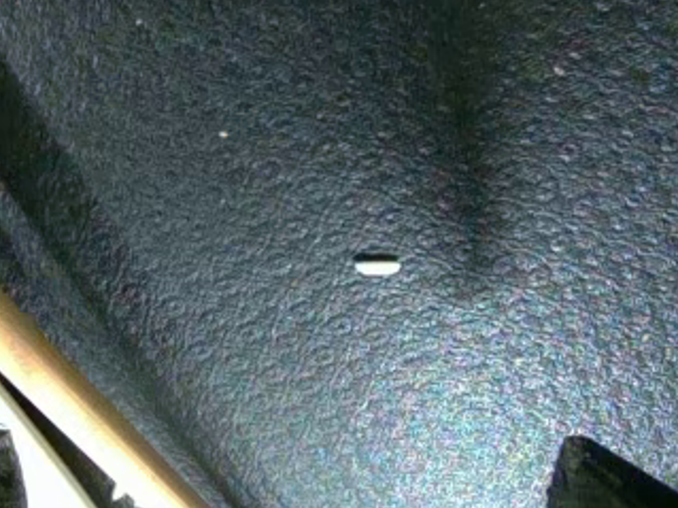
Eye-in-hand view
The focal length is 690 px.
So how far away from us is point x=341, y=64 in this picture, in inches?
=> Around 3.7 in.
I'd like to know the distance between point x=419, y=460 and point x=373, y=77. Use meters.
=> Around 0.072 m.
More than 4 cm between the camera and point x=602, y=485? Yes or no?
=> Yes.
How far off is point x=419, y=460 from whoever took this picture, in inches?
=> Around 5.1 in.
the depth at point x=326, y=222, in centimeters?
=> Around 10.6 cm.
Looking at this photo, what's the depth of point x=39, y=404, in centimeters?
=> Around 10.5 cm.
